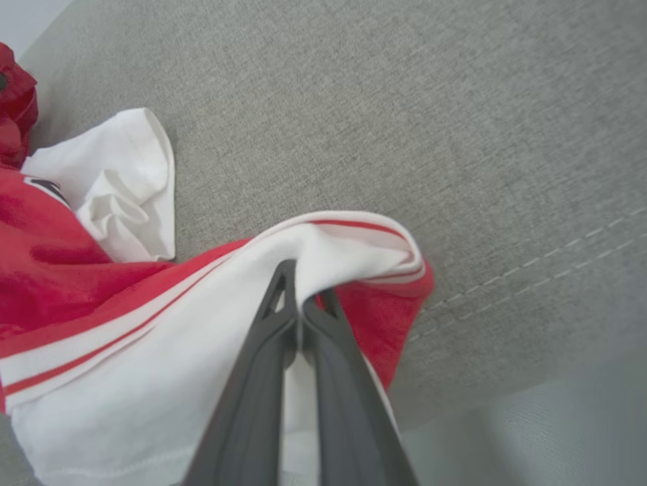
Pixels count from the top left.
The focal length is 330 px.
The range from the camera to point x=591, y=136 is 10.4 cm.
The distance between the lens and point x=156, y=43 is 17.1 cm.
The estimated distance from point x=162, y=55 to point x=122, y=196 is 9.0 cm.
